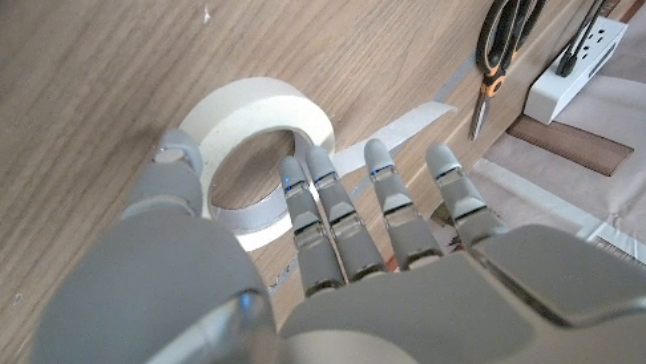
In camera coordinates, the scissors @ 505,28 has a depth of 315 millimetres.
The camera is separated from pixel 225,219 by 209 millimetres.
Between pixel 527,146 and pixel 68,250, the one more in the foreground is pixel 68,250.
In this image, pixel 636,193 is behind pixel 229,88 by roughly 271 millimetres.
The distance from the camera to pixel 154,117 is 150 millimetres.
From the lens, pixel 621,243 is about 415 millimetres away.
